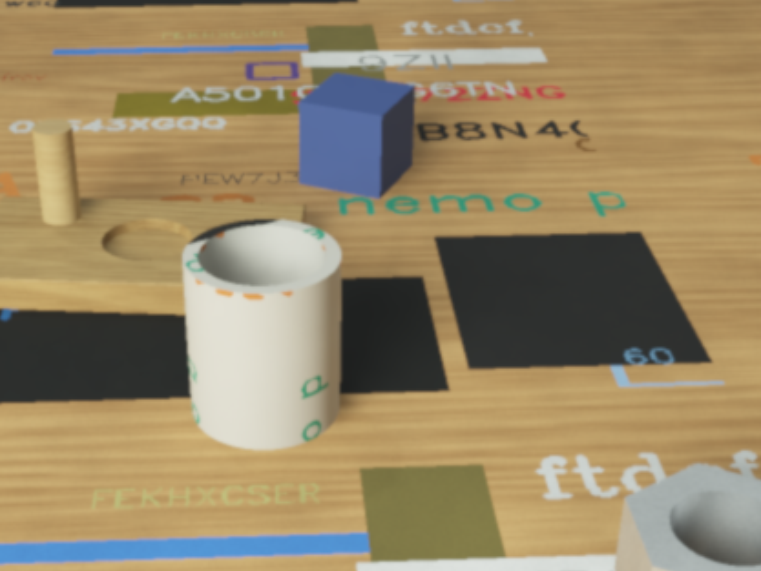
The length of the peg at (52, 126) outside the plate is 0.031m.
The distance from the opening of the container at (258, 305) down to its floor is 0.043m.
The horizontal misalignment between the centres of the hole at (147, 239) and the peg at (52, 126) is 0.033m.
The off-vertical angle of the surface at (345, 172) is 0 degrees.
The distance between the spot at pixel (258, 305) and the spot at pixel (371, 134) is 0.150m.
